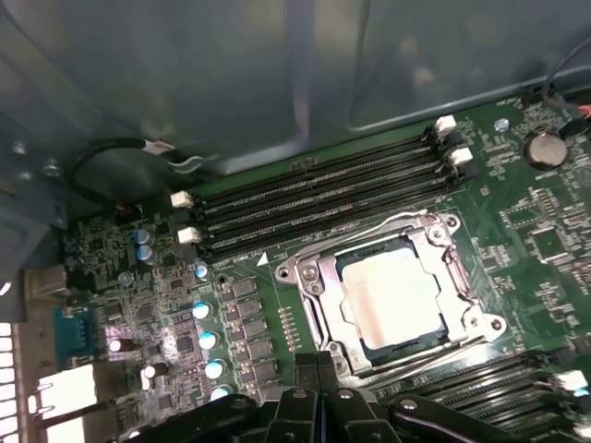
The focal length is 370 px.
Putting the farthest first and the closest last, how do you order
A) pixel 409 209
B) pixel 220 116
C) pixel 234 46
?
pixel 409 209
pixel 220 116
pixel 234 46

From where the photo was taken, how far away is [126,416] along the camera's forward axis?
17.5 centimetres

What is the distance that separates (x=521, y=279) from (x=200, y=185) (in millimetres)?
179

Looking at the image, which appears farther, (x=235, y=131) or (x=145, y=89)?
(x=235, y=131)

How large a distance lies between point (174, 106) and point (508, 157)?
0.593ft

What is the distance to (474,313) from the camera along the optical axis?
0.583 ft

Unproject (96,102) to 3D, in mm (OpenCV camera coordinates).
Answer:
(-74, -46, 136)

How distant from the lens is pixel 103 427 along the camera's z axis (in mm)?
162

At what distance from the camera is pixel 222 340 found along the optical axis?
18.4 cm

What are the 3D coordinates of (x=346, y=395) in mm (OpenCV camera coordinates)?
(16, 51, 110)

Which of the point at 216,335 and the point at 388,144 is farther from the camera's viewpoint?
the point at 388,144

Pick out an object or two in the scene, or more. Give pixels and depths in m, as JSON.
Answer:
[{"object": "case wall", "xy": [277, 74], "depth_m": 0.149}, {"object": "thin lever rod", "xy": [384, 222], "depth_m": 0.196}, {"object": "cpu cover", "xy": [319, 277], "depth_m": 0.187}]

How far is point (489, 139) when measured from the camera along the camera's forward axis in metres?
0.211

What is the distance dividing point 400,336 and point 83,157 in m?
0.162

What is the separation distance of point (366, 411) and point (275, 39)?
0.409 ft

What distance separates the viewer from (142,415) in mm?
175

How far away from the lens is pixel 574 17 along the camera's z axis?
167 mm

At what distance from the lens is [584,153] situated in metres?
0.207
